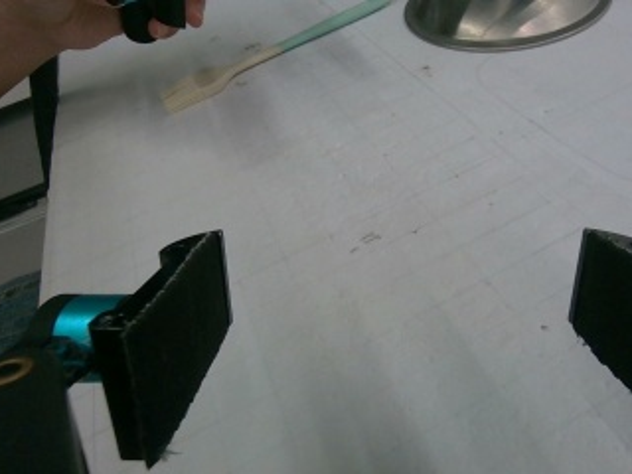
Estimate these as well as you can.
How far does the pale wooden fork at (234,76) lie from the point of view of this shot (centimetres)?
Looks like 33.8 cm.
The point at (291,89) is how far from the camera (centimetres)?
It's roughly 30.5 cm from the lens.
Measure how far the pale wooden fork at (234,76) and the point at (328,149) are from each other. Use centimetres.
Somewhere around 13.3 cm.
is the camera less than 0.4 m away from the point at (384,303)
yes
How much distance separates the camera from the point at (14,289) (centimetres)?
I'd say 33.4 cm.
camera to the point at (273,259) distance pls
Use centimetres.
Maybe 20.9 cm.
